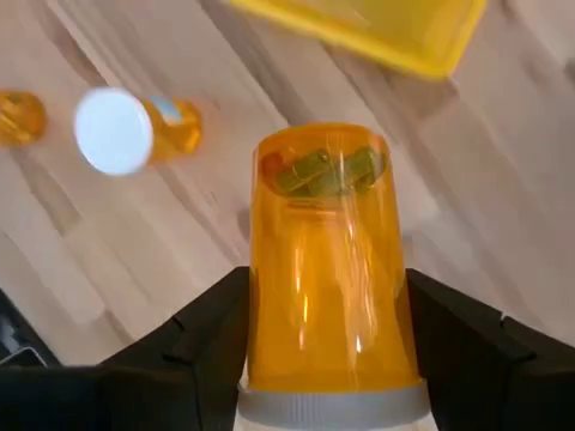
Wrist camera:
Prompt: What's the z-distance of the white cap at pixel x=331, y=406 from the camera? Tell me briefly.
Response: 77mm, roughly.

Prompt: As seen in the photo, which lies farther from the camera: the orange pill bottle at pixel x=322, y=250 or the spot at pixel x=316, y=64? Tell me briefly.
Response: The spot at pixel x=316, y=64 lies farther out.

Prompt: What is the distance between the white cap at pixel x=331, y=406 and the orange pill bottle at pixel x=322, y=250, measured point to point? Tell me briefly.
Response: Somewhere around 33mm.

